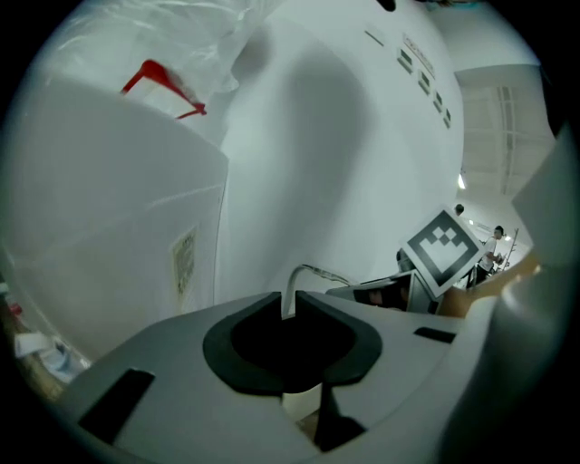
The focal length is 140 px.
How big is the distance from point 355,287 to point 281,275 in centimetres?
23.3

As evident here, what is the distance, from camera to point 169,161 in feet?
0.23

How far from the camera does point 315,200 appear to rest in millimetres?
306

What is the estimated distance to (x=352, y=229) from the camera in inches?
14.35

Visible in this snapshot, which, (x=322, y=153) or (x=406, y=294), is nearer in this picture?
(x=406, y=294)

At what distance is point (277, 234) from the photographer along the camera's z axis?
1.025 feet

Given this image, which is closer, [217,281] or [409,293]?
[409,293]

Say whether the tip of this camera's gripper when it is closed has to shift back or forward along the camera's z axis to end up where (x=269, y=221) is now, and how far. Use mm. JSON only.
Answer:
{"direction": "forward", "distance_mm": 186}

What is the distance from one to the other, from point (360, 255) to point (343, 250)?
8.0 cm

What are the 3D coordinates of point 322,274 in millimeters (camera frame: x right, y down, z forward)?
(97, 133, 394)

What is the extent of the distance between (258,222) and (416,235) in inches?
10.51

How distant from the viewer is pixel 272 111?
216 mm

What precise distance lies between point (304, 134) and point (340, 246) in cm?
29.6

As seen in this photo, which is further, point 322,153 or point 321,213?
point 321,213

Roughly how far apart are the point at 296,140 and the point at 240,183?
14.3 centimetres

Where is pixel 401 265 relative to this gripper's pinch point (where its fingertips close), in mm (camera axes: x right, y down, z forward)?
(125, -11, 23)

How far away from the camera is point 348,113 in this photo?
0.25m

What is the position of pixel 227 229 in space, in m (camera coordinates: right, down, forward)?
(-0.133, 0.000, 0.279)

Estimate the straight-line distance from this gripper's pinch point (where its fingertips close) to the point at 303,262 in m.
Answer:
0.25

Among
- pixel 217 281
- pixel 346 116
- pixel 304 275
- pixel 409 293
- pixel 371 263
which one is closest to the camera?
pixel 409 293

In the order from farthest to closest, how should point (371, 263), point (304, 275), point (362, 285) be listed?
point (371, 263)
point (304, 275)
point (362, 285)

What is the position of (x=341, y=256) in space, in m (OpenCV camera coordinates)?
(0.152, 0.078, 0.388)

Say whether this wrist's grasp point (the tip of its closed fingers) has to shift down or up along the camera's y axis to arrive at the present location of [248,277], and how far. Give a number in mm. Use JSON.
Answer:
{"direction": "down", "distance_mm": 71}

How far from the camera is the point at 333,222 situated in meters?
0.34

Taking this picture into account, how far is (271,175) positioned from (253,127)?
101 millimetres

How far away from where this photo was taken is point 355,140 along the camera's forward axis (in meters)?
0.27

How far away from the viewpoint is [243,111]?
20.3 cm
